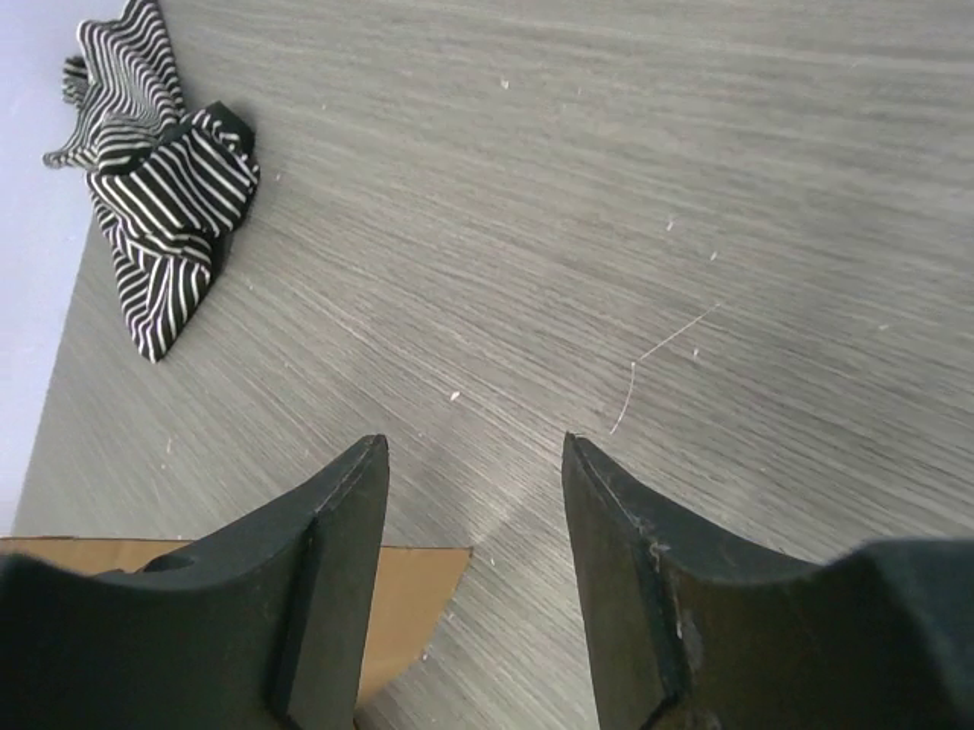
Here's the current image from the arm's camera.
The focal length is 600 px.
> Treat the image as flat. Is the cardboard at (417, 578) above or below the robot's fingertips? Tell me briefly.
In the image, the cardboard at (417, 578) is below the robot's fingertips.
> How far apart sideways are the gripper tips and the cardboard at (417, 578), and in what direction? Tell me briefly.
Should be 0.9 inches to the left.
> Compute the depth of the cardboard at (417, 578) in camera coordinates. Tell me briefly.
Roughly 10.0 inches from the viewpoint.
